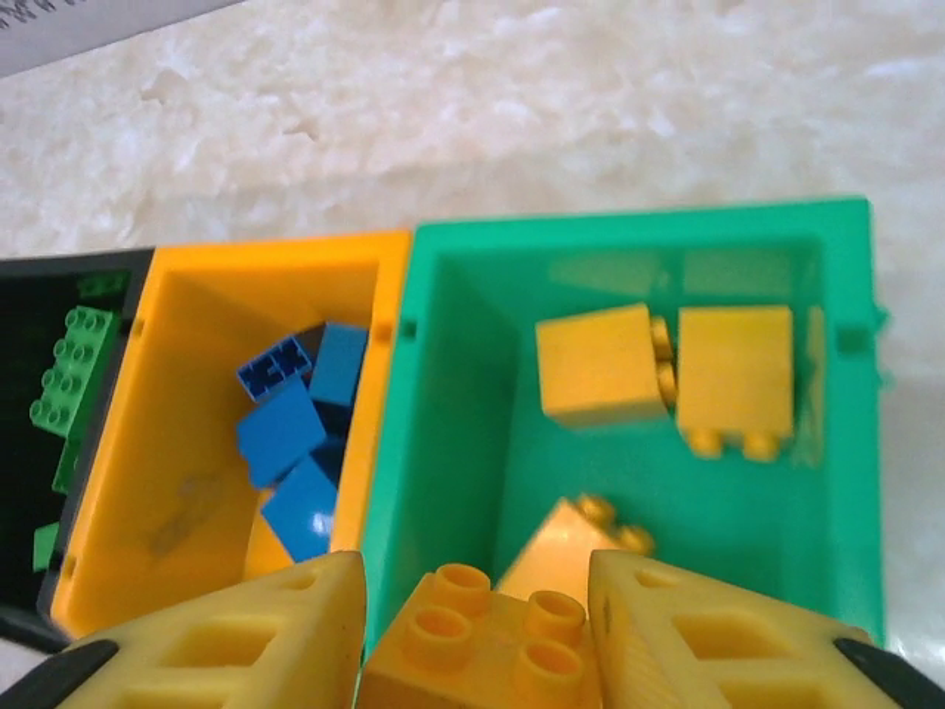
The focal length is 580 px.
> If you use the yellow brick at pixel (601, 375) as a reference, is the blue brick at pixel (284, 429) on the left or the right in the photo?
left
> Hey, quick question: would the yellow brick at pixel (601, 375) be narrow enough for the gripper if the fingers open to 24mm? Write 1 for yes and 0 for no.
0
